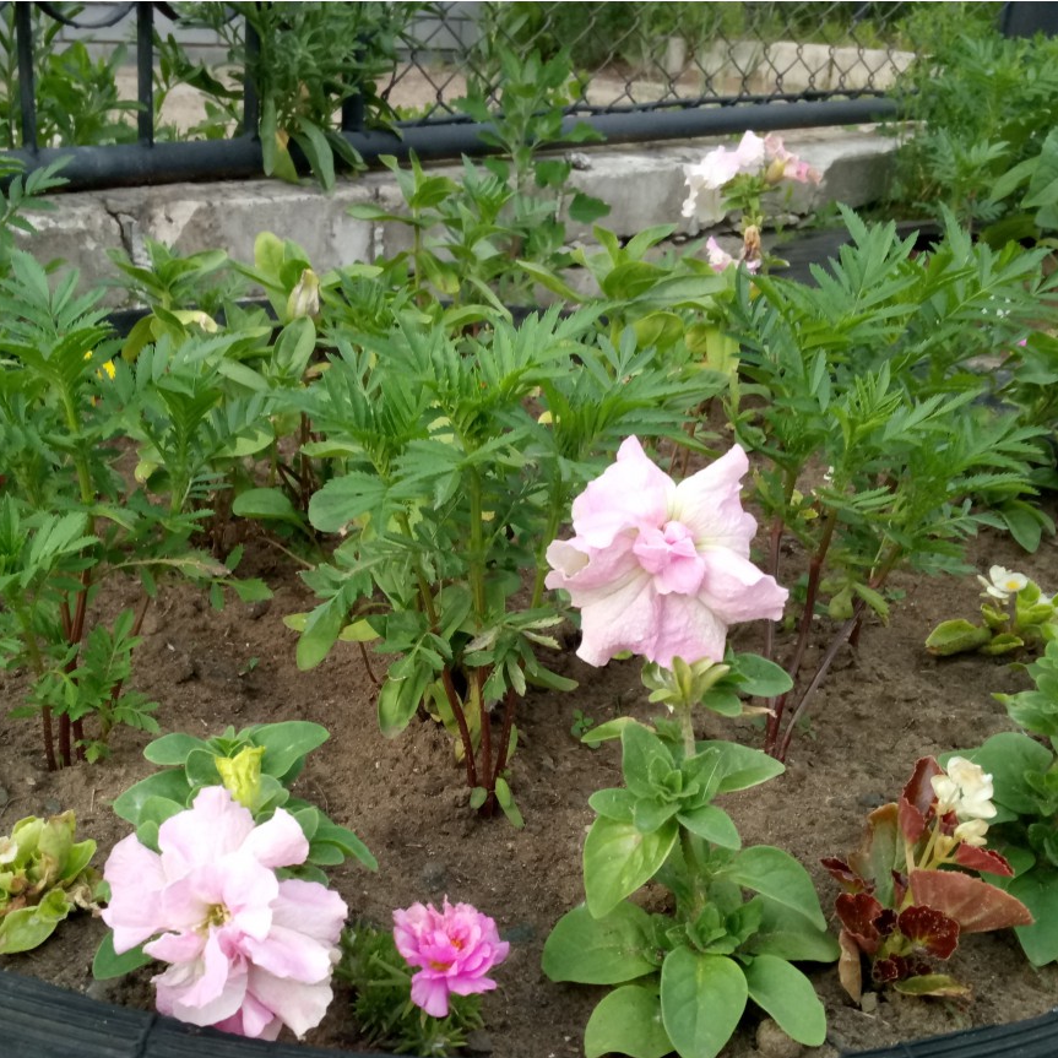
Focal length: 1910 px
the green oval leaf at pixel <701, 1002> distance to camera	31.1 inches
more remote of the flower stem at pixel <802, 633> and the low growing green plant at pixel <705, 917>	The flower stem
